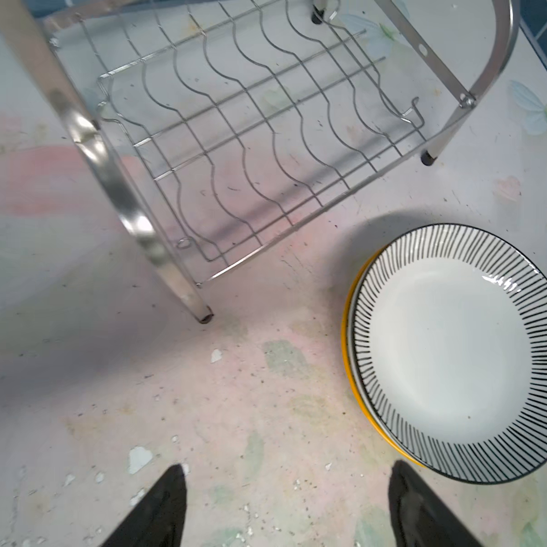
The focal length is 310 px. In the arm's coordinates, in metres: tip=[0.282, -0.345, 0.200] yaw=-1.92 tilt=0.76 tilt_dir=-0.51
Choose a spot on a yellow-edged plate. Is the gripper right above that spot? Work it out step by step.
Yellow-edged plate: pixel (348, 331)
Where the gripper would land: (256, 414)
Error right in the picture: about 0.072 m
Error up in the picture: about 0.062 m
Picture right, in the arm's axes = (cos(yaw), sin(yaw)) = (cos(-1.92), sin(-1.92)) = (-0.342, -0.940)
Picture up, in the arm's axes = (-sin(yaw), cos(yaw)) = (0.940, -0.342)
Move = error right * picture right + error up * picture up = 0.072 * (-0.342, -0.940) + 0.062 * (0.940, -0.342) = (0.034, -0.089) m
New position = tip + move = (0.282, -0.345) + (0.034, -0.089) = (0.316, -0.434) m
Length of the move = sqrt(0.034^2 + (-0.089)^2) = 0.095 m
Lined up (within 0.02 m)? 0.095 >= 0.02, so no
